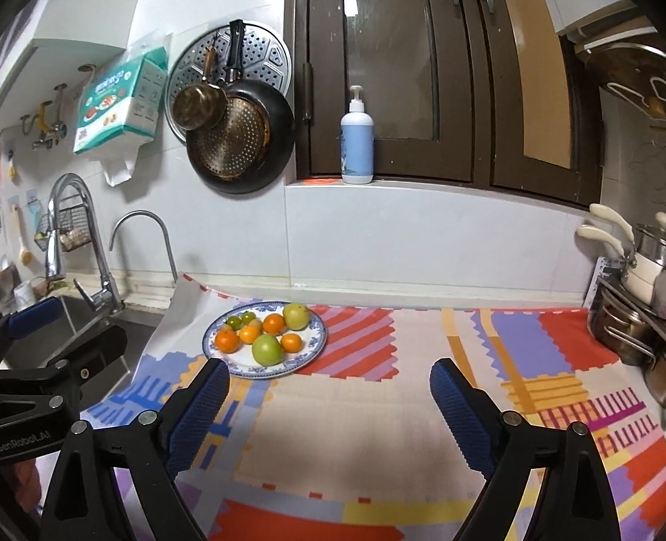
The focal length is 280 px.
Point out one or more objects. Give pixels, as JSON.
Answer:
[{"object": "stacked pots", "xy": [634, 326]}]

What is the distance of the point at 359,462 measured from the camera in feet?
0.806

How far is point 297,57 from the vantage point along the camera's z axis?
16.97 inches

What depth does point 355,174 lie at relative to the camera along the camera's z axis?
471 mm

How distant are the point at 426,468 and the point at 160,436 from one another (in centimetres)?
28.4

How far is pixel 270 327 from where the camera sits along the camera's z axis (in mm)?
454

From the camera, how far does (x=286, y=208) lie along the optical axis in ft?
1.652

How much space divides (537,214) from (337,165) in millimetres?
418

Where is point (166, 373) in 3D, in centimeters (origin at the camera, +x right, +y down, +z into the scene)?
(-26.8, 16.4, 36.2)

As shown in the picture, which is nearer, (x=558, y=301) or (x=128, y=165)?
(x=128, y=165)

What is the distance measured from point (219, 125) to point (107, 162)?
1.066 ft

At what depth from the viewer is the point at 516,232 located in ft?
1.485

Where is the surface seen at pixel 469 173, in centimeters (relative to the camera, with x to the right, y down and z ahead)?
(27.7, -20.0, 48.7)

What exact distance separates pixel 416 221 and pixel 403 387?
28.9cm

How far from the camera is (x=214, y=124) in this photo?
402 mm

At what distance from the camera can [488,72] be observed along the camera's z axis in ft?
1.285

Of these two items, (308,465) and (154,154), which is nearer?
(308,465)

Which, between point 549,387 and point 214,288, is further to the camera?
point 214,288
